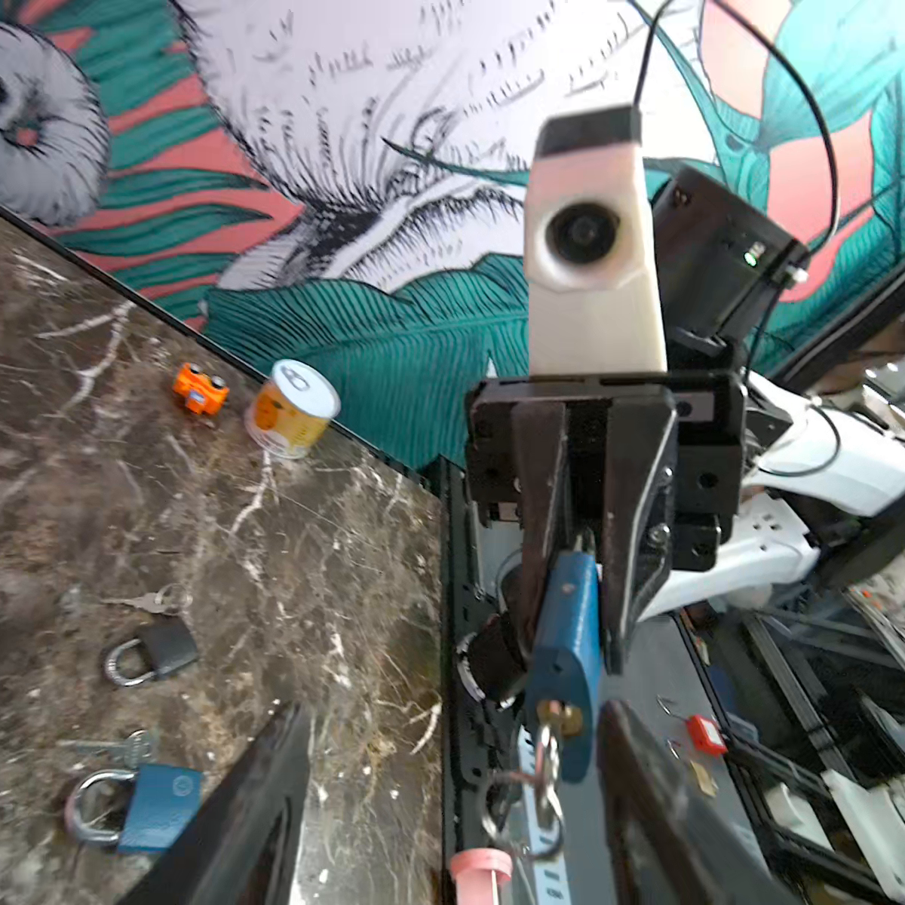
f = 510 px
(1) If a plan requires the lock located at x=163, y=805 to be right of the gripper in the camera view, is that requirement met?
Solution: No
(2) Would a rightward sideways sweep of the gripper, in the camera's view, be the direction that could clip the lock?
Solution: No
